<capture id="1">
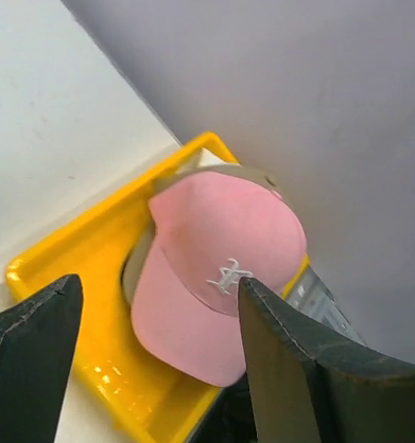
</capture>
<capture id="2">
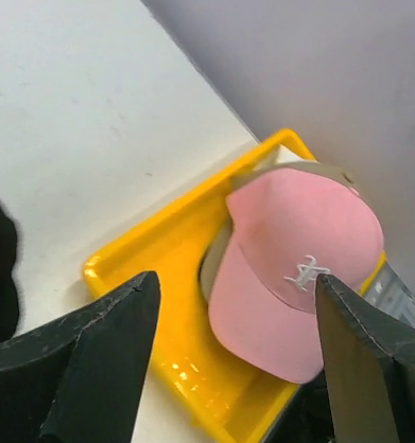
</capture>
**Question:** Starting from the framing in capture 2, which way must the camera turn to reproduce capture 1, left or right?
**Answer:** right

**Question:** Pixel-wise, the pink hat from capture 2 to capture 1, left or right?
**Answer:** left

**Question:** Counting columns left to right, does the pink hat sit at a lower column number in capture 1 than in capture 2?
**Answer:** yes

